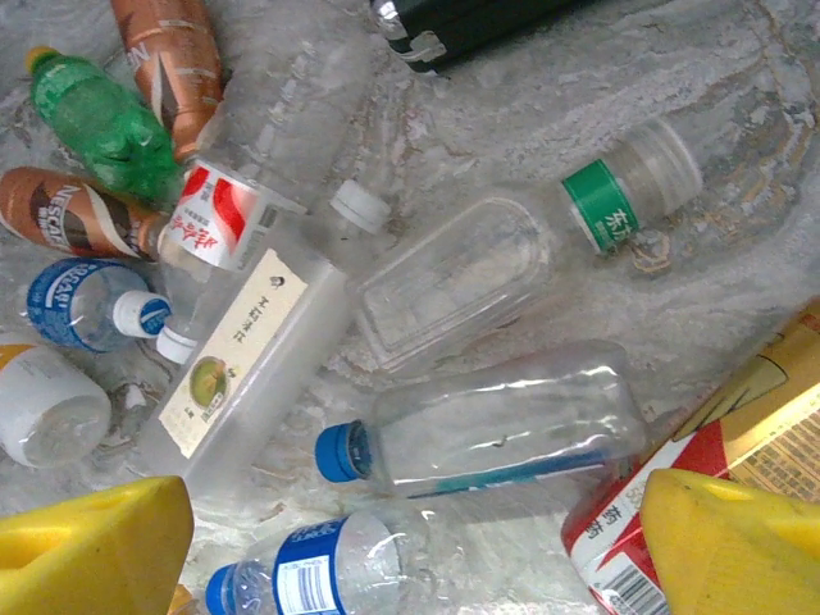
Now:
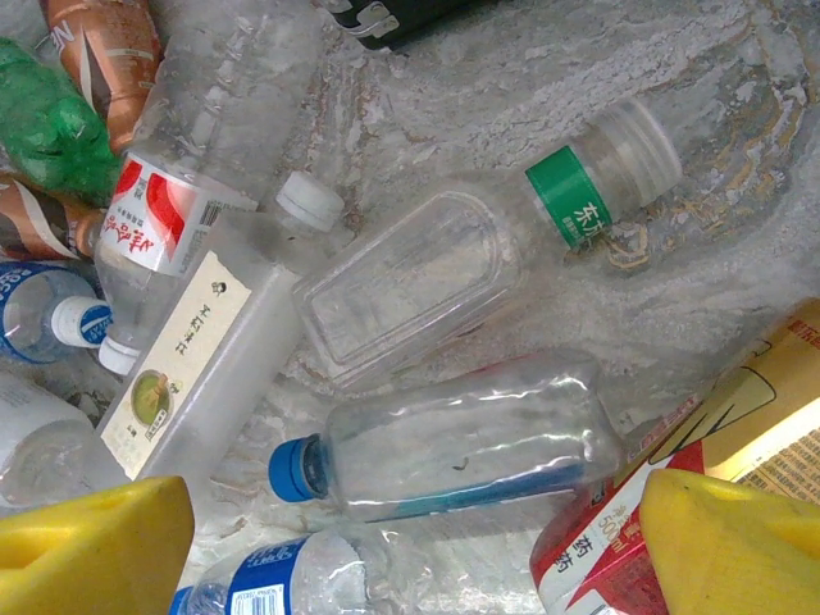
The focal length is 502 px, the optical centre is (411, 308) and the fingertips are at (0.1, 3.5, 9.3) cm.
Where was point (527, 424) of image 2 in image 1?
[559, 408]
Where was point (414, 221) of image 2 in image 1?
[458, 224]
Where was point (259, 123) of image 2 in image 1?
[312, 136]
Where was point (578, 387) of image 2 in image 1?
[607, 373]
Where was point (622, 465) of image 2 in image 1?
[647, 445]
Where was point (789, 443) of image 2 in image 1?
[800, 420]
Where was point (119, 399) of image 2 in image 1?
[178, 383]
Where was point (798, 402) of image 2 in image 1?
[808, 382]
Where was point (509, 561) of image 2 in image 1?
[536, 543]
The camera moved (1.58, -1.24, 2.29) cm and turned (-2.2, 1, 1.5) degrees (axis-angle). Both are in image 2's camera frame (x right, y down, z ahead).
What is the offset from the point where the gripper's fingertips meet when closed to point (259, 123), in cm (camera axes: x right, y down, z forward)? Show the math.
In image 1: (312, 136)
Lens distortion: small
With the camera's turn undone = (312, 136) rotated by (2.2, -1, -1.5) degrees = (297, 116)
Parallax in x = 297 − 259 = 38 px
Pixels from centre = 297 − 411 = -114 px
Depth = (focal length × move right − pixels from centre × move ahead) / parallax = (502 × 1.58 − (-114) × 2.29) / 38 = (793.16 − (-261.06)) / 38 = 1054.22 / 38 = 27.7 cm
Right of the camera = (x − centre x) × depth / focal length = (259 − 411) × 27.7 / 502 = -8.4 cm
Down from the camera = (y − centre y) × depth / focal length = (123 − 308) × 27.7 / 502 = -10.2 cm
Offset = (right, down, depth) − fingertips = (-8.4, -10.2, 27.7) − (0.1, 3.5, 9.3) = (-8.5, -13.7, 18.4) cm
Would closing now pinch that exact spot? no
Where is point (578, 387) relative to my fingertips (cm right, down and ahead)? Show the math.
In image 1: (607, 373)
Lens distortion: small
With the camera's turn undone = (607, 373) rotated by (2.2, -1, -1.5) degrees = (598, 348)
Parallax in y = 348 − 387 = -39 px
Pixels from centre = 348 − 308 = 40 px
Depth = (focal length × move down − pixels from centre × move ahead) / parallax = (502 × (-1.24) − 40 × 2.29) / (-39) = (-622.48 − 91.6) / (-39) = -714.08 / (-39) = 18.3 cm
Right of the camera = (x − centre x) × depth / focal length = (578 − 411) × 18.3 / 502 = 6.1 cm
Down from the camera = (y − centre y) × depth / focal length = (387 − 308) × 18.3 / 502 = 2.9 cm
Offset = (right, down, depth) − fingertips = (6.1, 2.9, 18.3) − (0.1, 3.5, 9.3) = (6.0, -0.6, 9.0) cm
Would closing now pinch that exact spot? no
